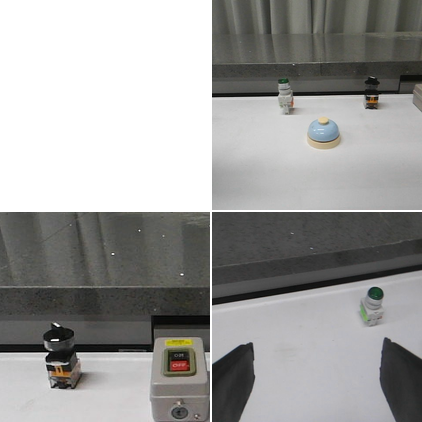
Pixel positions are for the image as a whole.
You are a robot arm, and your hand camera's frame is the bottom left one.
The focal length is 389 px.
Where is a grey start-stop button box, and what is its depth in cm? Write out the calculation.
Location: (180, 377)
Edge pixels: (151, 380), (209, 380)
Size in the image = 209 - 151 = 58 px
Physical size ≈ 5.7 cm
Depth = focal length · physical size / size in the image = 389 · 5.7 / 58 = 38.2 cm
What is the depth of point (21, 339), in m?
0.54
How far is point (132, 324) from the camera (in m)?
0.52
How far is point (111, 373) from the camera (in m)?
0.49
